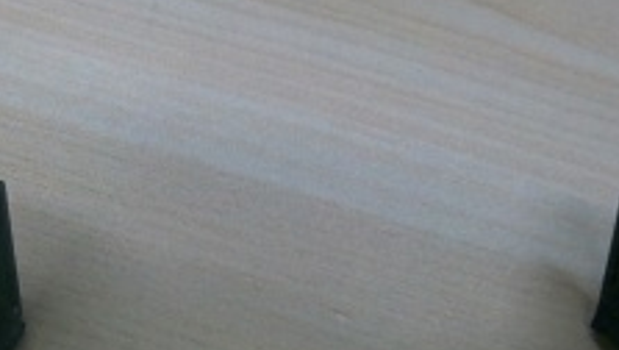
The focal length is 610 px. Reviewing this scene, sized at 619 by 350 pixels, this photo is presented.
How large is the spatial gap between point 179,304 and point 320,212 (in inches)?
1.12

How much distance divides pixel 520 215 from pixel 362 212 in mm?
28

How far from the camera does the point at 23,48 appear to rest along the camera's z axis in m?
0.116

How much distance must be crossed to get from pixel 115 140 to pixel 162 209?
0.017 meters

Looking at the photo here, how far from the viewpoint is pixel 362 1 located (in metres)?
0.127

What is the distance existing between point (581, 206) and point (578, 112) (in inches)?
0.78

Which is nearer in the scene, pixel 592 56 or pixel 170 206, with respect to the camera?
pixel 170 206

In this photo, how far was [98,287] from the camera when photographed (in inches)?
3.80

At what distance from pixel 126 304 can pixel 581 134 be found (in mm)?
87

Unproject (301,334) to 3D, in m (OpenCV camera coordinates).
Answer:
(-0.002, 0.025, 0.096)

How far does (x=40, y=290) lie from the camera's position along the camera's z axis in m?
0.095

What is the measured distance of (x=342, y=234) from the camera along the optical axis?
0.104 m

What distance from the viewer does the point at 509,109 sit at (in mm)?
118

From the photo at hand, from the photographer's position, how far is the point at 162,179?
0.106 m

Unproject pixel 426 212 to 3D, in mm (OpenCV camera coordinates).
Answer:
(20, 6, 107)

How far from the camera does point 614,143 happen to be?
11.6cm

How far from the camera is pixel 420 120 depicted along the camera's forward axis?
0.378 feet

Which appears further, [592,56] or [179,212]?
[592,56]

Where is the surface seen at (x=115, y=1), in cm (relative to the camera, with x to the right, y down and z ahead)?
(-4.1, -3.6, 12.2)

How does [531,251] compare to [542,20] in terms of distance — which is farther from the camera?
[542,20]

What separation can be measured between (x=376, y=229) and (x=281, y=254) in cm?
1.7
